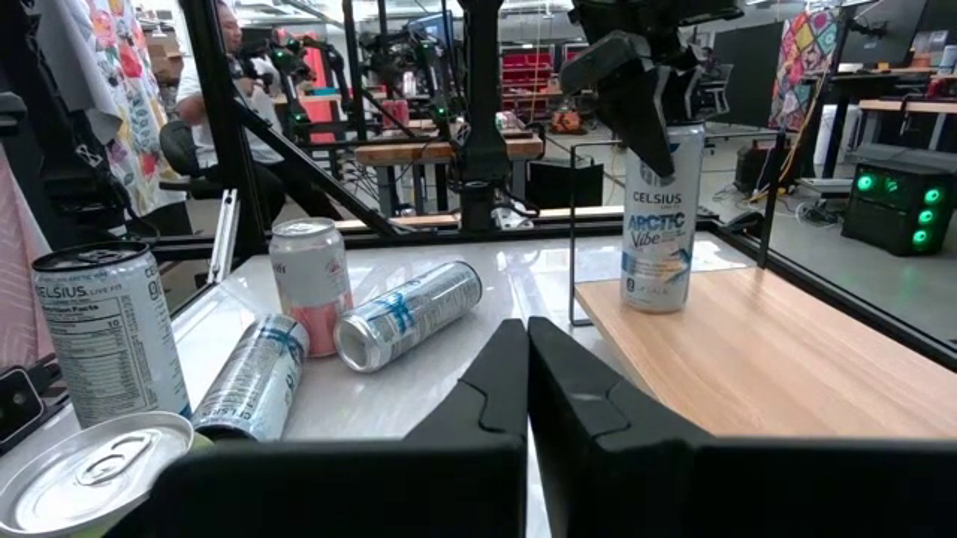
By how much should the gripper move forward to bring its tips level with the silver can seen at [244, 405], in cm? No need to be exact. Approx. 16 cm.
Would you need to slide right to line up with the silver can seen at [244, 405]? No.
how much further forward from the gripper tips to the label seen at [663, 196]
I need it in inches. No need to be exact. Around 11 in to go.
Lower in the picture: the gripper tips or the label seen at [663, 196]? In the picture, the gripper tips appear lower than the label seen at [663, 196].
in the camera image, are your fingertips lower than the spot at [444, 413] No.
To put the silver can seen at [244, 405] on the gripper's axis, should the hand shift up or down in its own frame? Move down.
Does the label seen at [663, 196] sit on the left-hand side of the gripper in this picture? No.
